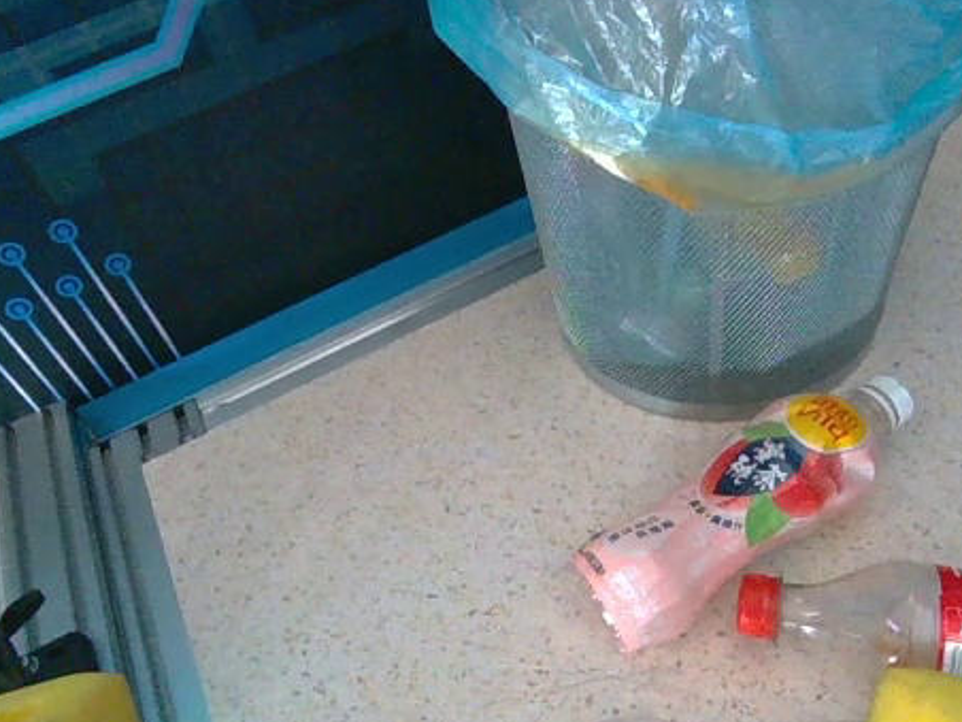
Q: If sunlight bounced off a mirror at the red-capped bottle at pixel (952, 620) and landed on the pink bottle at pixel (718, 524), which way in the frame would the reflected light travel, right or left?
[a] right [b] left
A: b
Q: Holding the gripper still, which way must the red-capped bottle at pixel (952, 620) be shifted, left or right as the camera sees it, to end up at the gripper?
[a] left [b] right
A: a
